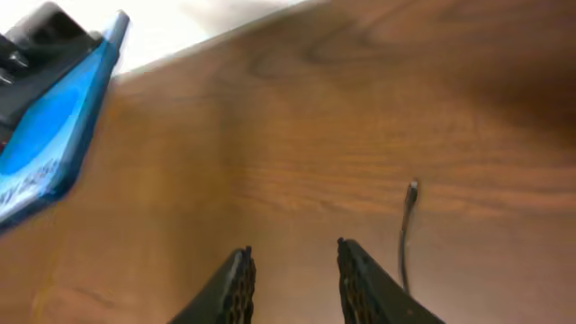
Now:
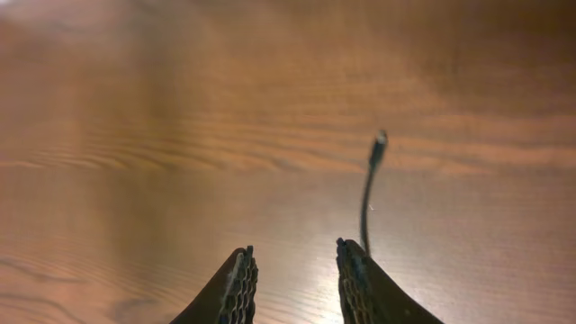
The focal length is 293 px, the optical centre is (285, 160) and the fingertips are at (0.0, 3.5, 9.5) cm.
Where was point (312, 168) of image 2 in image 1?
[356, 210]
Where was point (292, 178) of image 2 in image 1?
[339, 218]
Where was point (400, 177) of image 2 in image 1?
[433, 218]
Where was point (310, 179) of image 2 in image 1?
[354, 219]
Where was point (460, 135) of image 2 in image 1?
[483, 182]
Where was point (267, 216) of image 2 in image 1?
[315, 251]
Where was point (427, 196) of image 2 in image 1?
[459, 235]
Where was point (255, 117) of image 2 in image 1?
[308, 166]
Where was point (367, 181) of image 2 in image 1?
[404, 221]
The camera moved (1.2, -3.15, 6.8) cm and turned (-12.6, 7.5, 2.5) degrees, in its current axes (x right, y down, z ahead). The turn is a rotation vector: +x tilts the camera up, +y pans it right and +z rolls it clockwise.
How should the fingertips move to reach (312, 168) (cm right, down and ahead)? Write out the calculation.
Same point in image 1: (356, 210)
Lens distortion: small
Without the rotation = (356, 210) rotated by (12.6, -7.5, -2.5) degrees = (316, 142)
Shift in y = 142 - 168 = -26 px
Pixels from centre = 142 - 160 = -18 px
Depth = (focal length * move down - pixels from centre * move ahead) / shift = (293 * (-3.15) - (-18) * 6.8) / (-26) = (-922.95 - (-122.4)) / (-26) = -800.55 / (-26) = 30.8 cm
Right of the camera = (x - centre x) * depth / focal length = (312 - 285) * 30.8 / 293 = 2.8 cm
Down from the camera = (y - centre y) * depth / focal length = (168 - 160) * 30.8 / 293 = 0.8 cm
From the fingertips = (right, down, depth) - fingertips = (2.8, 0.8, 30.8) - (0.0, 3.5, 9.5) = (2.8, -2.7, 21.3) cm
Would closing now pinch that exact spot? no
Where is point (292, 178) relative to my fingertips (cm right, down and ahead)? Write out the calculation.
Same point in image 1: (339, 218)
Lens distortion: small
Without the rotation = (339, 218) rotated by (12.6, -7.5, -2.5) degrees = (300, 151)
Shift in y = 151 - 178 = -27 px
Pixels from centre = 151 - 160 = -9 px
Depth = (focal length * move down - pixels from centre * move ahead) / shift = (293 * (-3.15) - (-9) * 6.8) / (-27) = (-922.95 - (-61.2)) / (-27) = -861.75 / (-27) = 31.9 cm
Right of the camera = (x - centre x) * depth / focal length = (292 - 285) * 31.9 / 293 = 0.8 cm
Down from the camera = (y - centre y) * depth / focal length = (178 - 160) * 31.9 / 293 = 2.0 cm
From the fingertips = (right, down, depth) - fingertips = (0.8, 2.0, 31.9) - (0.0, 3.5, 9.5) = (0.8, -1.5, 22.4) cm
Would closing now pinch that exact spot? no
